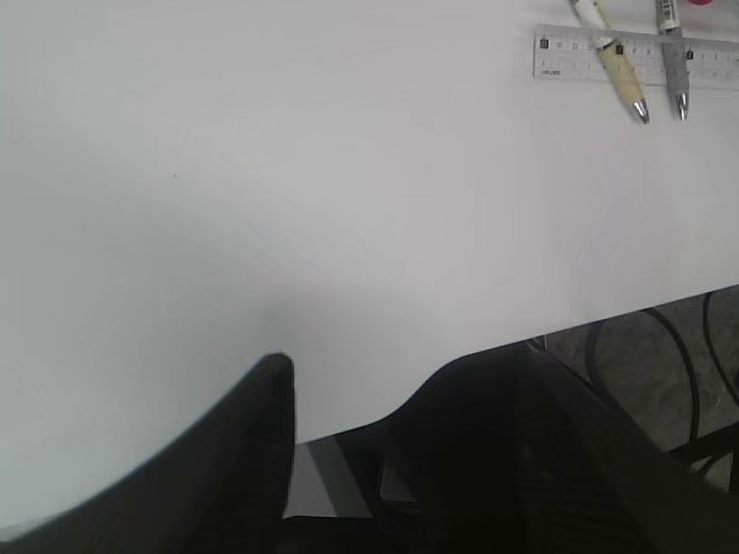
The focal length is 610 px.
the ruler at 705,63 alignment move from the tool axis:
right 192 mm / up 36 mm
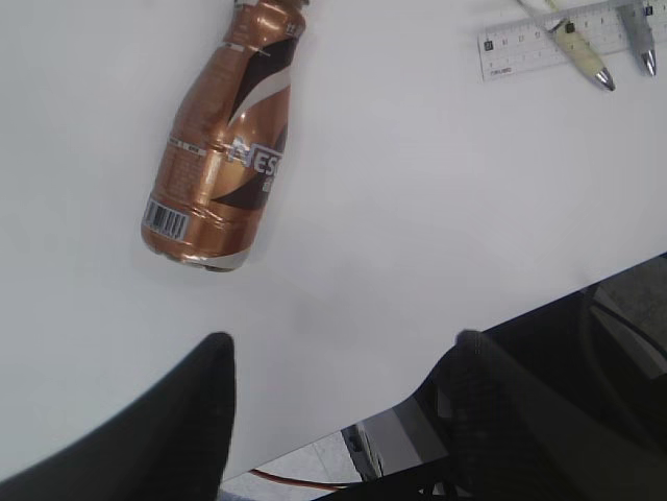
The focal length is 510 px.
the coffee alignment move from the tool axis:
left 56 mm / up 19 mm
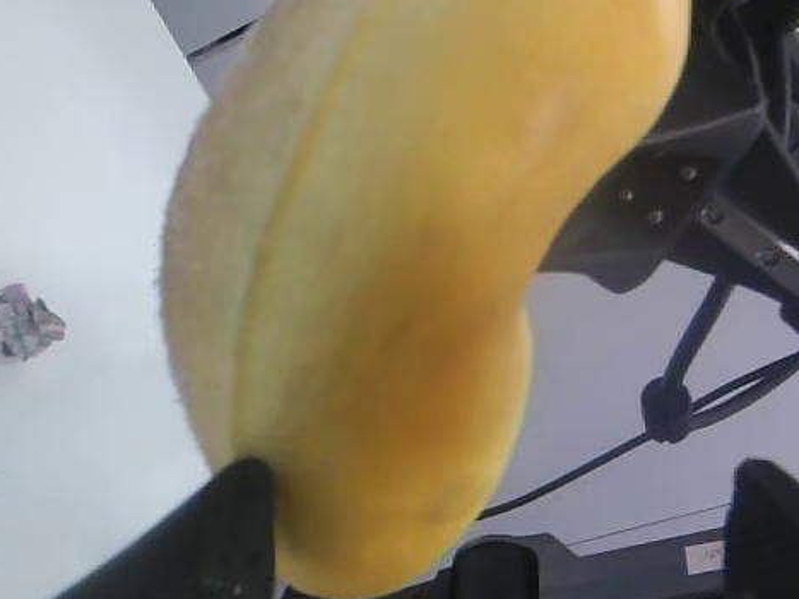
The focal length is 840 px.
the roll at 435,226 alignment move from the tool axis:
left 8 mm / up 46 mm
